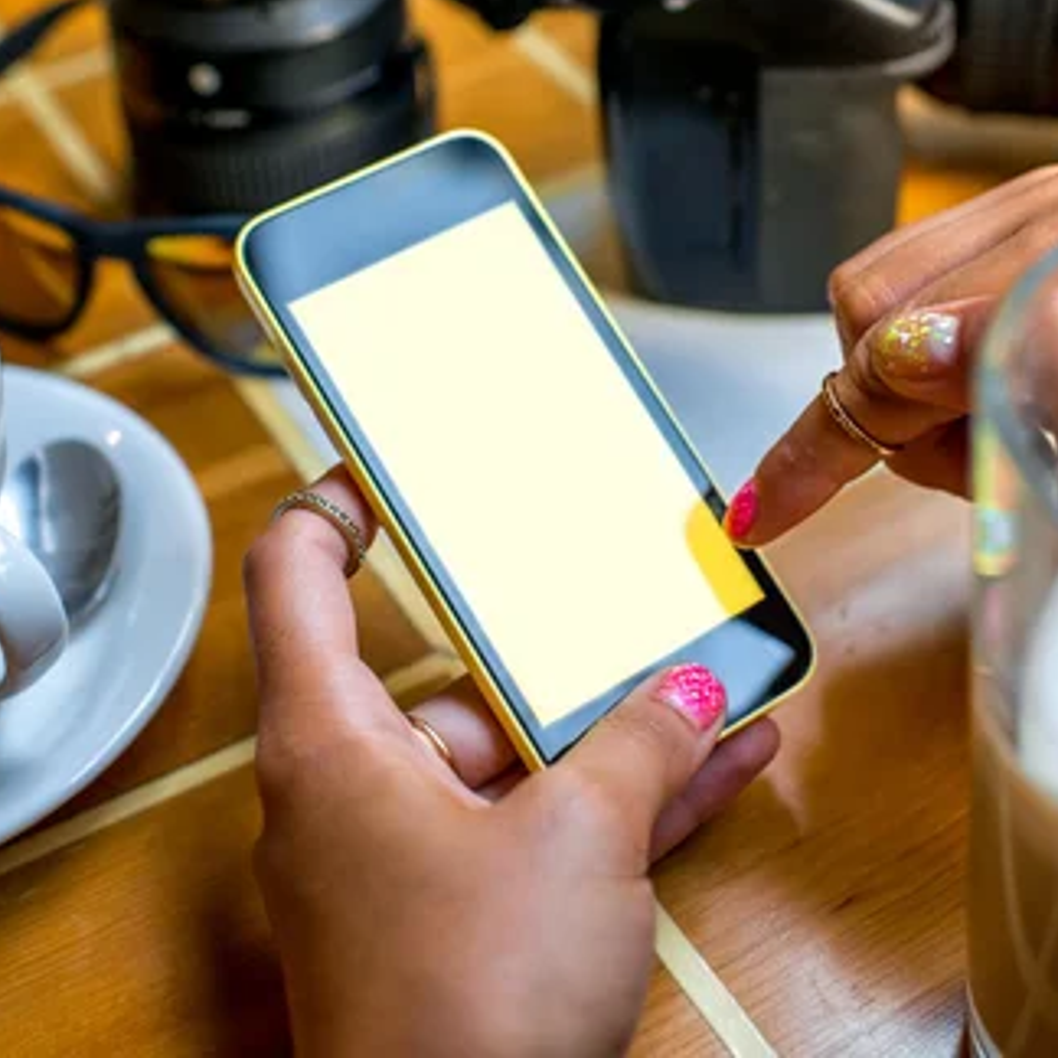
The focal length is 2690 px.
**Question:** Estimate the true distance between the camera lens near (256, 14) and the smartphone near (511, 445). I need it in cm.
**Answer:** 15 cm

**Question:** How far into the scene is the black eyeglasses near (57, 240), counting from the camera (cm)?
**Answer:** 62 cm

**Question:** The camera lens near (256, 14) is how far from the camera (cm)?
**Answer:** 62 cm

**Question:** Camera-wise, the point at (749, 230) or the smartphone near (511, 445), which is closer?
**Answer:** The smartphone near (511, 445)

